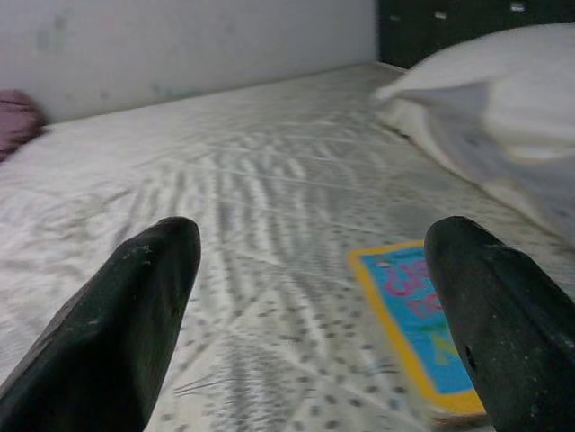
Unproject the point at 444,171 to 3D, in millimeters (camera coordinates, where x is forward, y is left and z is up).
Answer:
(535, -229, 64)

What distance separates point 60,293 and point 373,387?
0.35m

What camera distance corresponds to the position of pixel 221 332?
1.064 ft

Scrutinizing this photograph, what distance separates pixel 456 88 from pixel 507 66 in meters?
0.06

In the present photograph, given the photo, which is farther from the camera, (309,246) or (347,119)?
(347,119)

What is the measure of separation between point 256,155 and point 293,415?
0.52 metres

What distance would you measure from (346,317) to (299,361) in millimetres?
59

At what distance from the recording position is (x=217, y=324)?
1.091 feet

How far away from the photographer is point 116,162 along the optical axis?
79.0cm

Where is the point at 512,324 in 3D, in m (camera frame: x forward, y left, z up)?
(0.064, -0.039, -0.019)

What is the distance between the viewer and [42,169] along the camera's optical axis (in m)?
0.83

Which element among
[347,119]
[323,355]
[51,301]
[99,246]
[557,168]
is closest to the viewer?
[323,355]

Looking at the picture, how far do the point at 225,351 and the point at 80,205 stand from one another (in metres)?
0.45

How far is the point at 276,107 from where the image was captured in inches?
39.04

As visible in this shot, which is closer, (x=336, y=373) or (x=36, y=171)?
(x=336, y=373)

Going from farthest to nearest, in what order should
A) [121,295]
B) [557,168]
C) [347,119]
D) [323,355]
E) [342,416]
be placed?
1. [347,119]
2. [557,168]
3. [323,355]
4. [342,416]
5. [121,295]

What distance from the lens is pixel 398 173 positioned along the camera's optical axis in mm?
550

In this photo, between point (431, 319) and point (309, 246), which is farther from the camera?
point (309, 246)

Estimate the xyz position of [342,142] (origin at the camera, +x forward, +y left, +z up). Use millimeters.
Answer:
(690, -102, 137)

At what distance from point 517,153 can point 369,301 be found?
0.23 meters

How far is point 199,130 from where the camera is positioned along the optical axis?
90.7 cm

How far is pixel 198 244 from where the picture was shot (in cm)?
10.5

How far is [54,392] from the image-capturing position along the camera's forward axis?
5.2 centimetres
